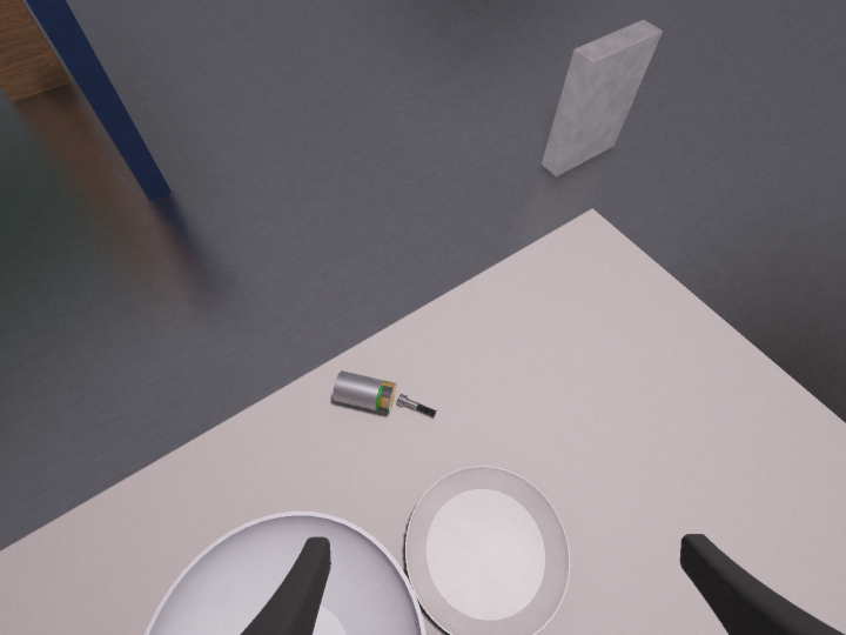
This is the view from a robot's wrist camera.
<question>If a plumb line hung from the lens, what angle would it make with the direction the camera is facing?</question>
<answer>32°.</answer>
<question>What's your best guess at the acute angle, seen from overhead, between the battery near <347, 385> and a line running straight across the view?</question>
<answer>13°.</answer>
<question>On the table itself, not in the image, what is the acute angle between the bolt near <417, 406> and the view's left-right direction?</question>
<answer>24°.</answer>
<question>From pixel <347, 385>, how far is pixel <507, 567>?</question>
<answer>231 millimeters.</answer>
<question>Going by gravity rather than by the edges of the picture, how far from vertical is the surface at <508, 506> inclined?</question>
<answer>90°.</answer>
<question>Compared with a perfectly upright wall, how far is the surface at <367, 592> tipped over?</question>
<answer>52°.</answer>
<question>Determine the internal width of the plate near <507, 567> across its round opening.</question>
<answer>148 millimeters.</answer>
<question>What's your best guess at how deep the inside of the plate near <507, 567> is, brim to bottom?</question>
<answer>13 millimeters.</answer>
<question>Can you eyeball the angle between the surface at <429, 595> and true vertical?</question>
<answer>56°.</answer>
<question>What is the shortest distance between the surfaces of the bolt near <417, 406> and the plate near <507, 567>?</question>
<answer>63 millimeters.</answer>
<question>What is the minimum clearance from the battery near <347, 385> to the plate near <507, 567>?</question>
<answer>86 millimeters.</answer>
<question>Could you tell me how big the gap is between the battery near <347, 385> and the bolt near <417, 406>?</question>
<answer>4 millimeters.</answer>
